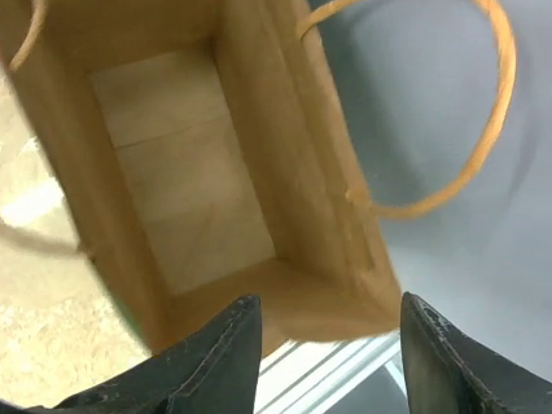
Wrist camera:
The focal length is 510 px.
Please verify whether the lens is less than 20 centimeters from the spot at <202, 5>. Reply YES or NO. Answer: NO.
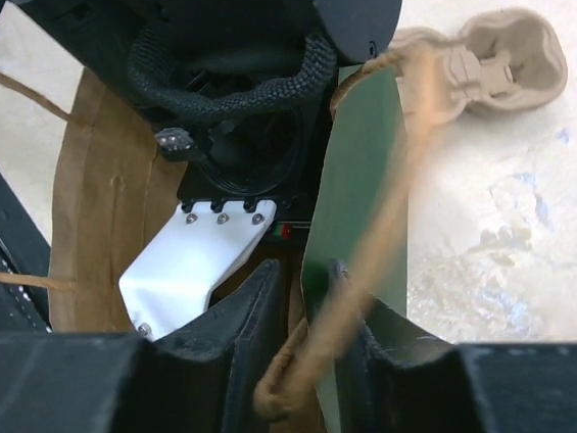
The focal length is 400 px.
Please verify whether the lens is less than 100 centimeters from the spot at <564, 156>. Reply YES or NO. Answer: YES.
